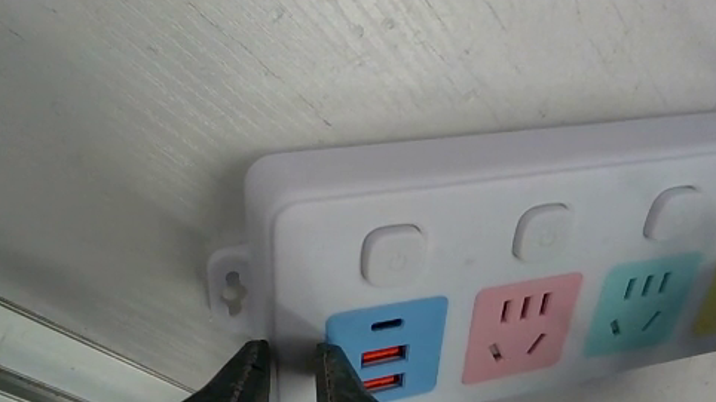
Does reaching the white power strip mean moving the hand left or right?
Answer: Should be right.
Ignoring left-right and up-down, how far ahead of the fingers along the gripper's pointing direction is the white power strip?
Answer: 0.5 inches along the approach axis.
